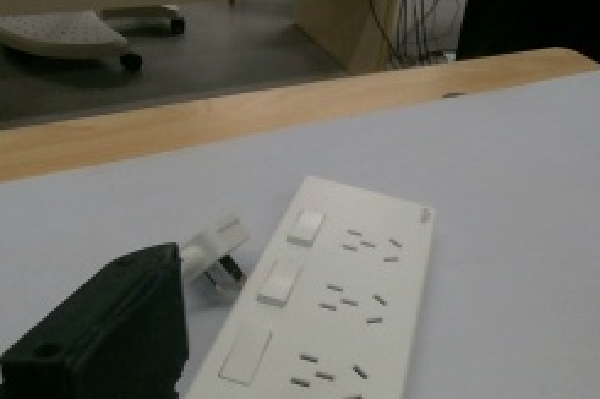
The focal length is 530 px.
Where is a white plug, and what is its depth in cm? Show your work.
Pixel: (206, 250)
Edges: (211, 281), (217, 222)
Apparent size = sqrt((217 - 211)**2 + (281 - 222)**2) = 59 px
Real size ~ 3.1 cm
Distance = focal length * real size / apparent size = 530 * 3.1 / 59 = 27.8 cm
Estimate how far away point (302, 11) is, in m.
2.066
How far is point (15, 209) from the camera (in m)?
0.312
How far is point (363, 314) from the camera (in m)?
0.256
